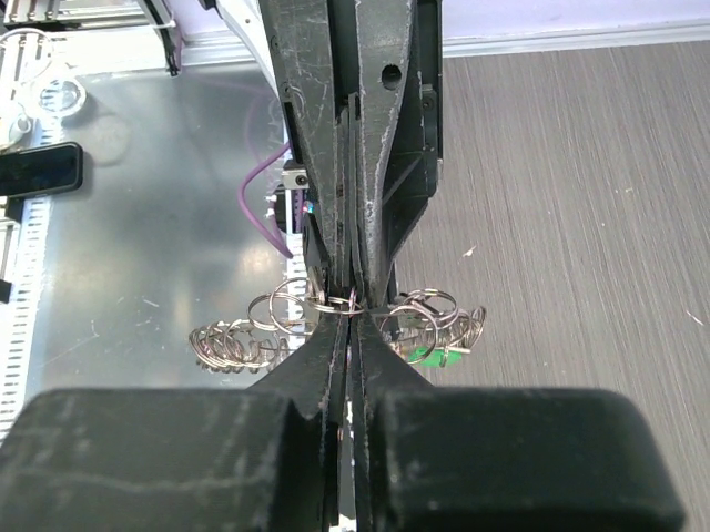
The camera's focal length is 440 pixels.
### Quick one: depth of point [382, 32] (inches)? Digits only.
6.0

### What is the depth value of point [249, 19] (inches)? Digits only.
17.6

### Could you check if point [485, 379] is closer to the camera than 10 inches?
No.

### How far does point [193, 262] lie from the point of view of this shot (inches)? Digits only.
22.7

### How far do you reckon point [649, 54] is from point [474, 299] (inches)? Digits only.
19.1

